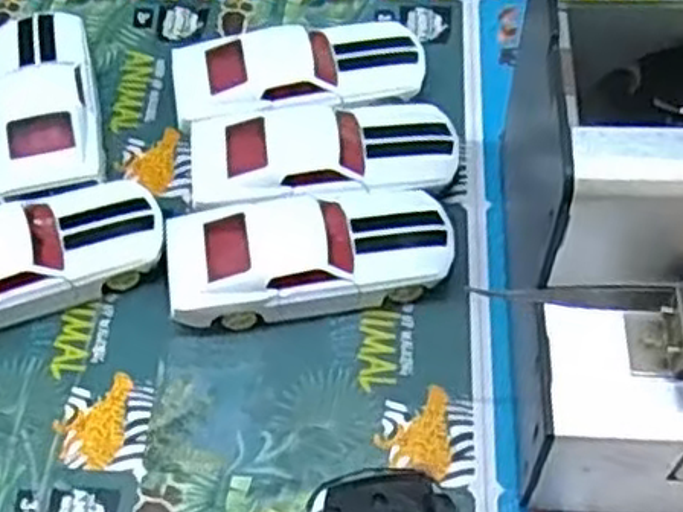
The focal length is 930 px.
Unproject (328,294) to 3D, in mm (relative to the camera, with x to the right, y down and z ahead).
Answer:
(-6, 17, 414)

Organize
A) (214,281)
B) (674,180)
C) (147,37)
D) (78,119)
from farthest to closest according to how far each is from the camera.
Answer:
(147,37), (78,119), (214,281), (674,180)

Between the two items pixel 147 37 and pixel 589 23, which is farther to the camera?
pixel 147 37

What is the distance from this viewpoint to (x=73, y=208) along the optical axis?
1.454 ft

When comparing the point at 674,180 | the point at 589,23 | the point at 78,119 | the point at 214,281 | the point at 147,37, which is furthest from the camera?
the point at 147,37

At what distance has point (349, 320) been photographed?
0.432 metres

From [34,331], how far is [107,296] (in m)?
0.037

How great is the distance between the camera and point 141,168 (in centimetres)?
48.1

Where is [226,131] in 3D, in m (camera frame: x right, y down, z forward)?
(-0.056, -0.061, 0.455)

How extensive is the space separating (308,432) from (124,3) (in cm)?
28.9

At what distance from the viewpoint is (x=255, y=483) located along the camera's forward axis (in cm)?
38.9

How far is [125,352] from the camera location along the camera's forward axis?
425mm

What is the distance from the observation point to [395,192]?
443 millimetres

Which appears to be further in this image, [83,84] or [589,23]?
[83,84]

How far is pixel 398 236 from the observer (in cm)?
42.8

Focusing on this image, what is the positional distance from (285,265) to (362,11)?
0.195 metres

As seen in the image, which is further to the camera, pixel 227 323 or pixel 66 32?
pixel 66 32

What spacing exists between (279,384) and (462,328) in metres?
0.087

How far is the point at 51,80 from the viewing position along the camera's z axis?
47.9cm

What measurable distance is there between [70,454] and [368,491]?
0.457 ft

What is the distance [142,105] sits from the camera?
505mm

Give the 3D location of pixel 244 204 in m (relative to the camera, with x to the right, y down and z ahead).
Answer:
(-0.045, -0.023, 0.427)

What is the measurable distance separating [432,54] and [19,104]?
0.727ft
